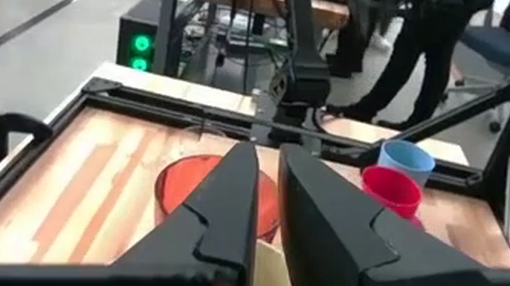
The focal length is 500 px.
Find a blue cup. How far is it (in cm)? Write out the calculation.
Position in the image: (403, 156)
Endpoints: (381, 147), (431, 172)
Size in pixels = √((431 − 381)² + (172 − 147)²) = 56 px
Physical size ≈ 8.1 cm
Distance from the camera = focal length × physical size / size in pixels = 500 × 8.1 / 56 = 72.3 cm
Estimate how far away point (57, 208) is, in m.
0.649
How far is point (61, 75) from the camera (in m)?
2.752
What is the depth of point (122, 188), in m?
0.710
